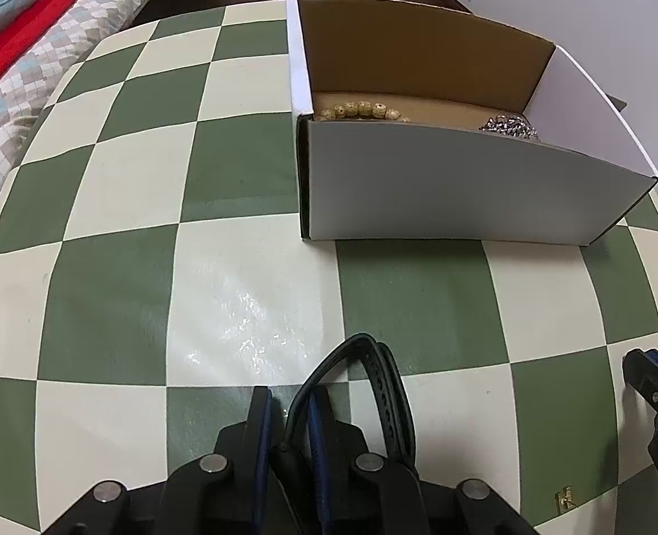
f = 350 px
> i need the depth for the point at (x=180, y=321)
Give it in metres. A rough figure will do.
around 0.14 metres
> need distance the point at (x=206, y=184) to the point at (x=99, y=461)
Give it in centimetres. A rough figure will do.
around 15 centimetres
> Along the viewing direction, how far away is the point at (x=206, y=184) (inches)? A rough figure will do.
around 7 inches
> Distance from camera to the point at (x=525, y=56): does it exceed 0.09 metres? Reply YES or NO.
YES
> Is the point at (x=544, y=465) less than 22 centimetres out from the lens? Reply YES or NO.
YES
